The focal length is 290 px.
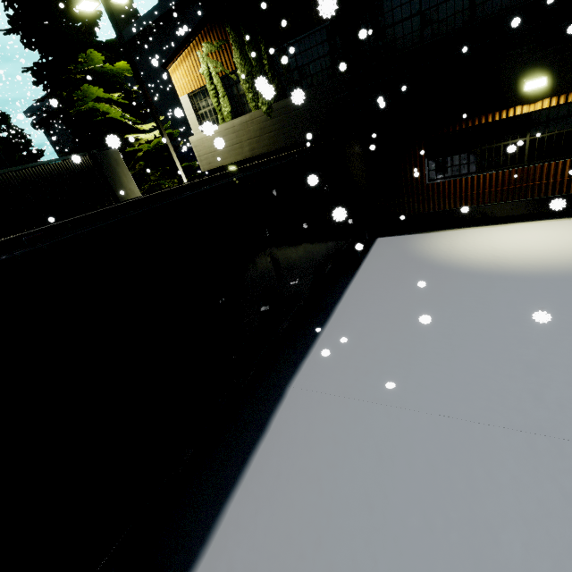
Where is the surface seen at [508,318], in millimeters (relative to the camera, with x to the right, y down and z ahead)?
(4289, 630, 5523)

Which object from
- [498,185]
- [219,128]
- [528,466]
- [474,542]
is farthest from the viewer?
[219,128]

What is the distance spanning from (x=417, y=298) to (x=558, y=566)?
490 cm

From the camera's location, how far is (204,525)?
3738mm

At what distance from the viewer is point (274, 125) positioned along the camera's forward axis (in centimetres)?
1100

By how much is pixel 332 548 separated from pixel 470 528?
1.48 metres

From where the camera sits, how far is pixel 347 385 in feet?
16.4

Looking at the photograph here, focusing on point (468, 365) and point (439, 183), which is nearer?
point (468, 365)

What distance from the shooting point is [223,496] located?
13.1 ft

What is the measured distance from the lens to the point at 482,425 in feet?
12.5

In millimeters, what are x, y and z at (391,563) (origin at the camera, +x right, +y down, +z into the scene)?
(1086, 2847, 2934)

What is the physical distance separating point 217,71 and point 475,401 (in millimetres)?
13143

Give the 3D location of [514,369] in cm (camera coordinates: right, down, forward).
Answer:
(356, 130, 446)

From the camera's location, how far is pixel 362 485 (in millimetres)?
3604

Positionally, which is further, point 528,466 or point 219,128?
point 219,128

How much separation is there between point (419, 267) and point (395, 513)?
6.55 m

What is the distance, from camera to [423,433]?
3.92 m

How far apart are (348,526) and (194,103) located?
14.6 meters

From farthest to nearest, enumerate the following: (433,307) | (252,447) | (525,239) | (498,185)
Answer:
(498,185), (525,239), (433,307), (252,447)

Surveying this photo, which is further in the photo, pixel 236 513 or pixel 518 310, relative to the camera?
pixel 518 310

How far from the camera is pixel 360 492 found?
11.6ft

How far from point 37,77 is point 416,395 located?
16.6 m

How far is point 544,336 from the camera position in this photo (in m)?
4.91
